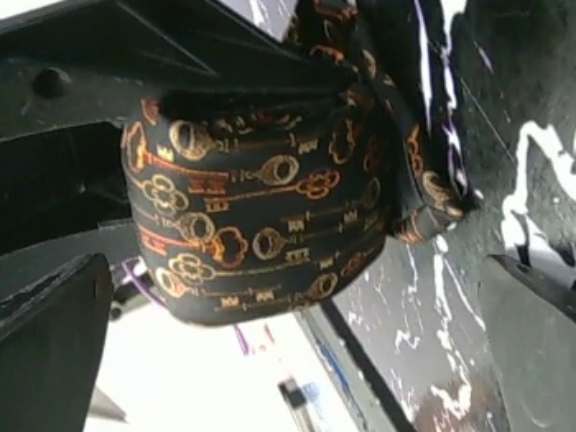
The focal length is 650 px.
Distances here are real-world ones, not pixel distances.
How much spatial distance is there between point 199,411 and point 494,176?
2.536 m

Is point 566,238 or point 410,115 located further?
point 410,115

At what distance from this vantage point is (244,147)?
148mm

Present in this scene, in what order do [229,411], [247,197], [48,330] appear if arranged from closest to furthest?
[48,330], [247,197], [229,411]

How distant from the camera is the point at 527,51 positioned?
0.103 m

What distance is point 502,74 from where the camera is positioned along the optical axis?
11.3cm

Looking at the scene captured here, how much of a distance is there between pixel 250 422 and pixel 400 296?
8.046 ft

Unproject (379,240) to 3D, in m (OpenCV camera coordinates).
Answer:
(0.025, 0.007, 0.178)

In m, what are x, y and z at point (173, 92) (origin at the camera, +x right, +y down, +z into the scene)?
(-0.031, -0.033, 0.172)

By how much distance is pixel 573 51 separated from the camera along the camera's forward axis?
9.3 cm

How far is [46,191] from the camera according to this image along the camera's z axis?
205 millimetres

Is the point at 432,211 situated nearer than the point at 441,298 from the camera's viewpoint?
Yes

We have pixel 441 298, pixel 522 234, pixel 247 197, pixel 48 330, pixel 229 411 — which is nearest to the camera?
pixel 48 330

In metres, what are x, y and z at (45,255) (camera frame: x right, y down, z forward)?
(-0.073, 0.012, 0.195)

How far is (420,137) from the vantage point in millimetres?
156

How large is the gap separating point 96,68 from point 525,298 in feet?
0.410

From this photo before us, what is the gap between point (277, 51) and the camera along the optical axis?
188 millimetres

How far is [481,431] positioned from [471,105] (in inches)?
5.23

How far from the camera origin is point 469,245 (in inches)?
6.32

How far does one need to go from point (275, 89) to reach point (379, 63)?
0.030m

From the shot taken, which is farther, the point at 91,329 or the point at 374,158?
the point at 374,158

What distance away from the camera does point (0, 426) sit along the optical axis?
0.095m
